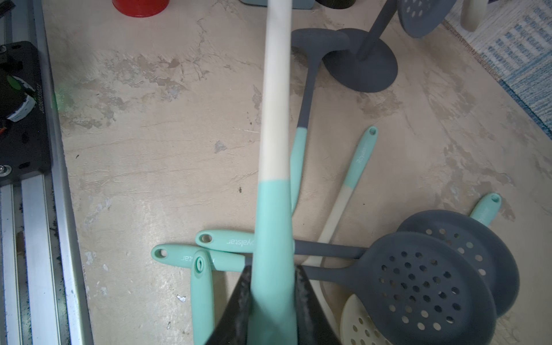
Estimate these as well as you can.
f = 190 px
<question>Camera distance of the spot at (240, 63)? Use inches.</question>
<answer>12.5</answer>
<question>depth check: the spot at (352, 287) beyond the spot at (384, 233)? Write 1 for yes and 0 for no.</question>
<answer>0</answer>
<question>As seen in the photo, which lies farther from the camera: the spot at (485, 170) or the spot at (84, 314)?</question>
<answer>spot at (485, 170)</answer>
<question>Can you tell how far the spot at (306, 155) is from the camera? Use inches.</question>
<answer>10.9</answer>
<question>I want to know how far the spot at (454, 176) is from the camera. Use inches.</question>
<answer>11.6</answer>
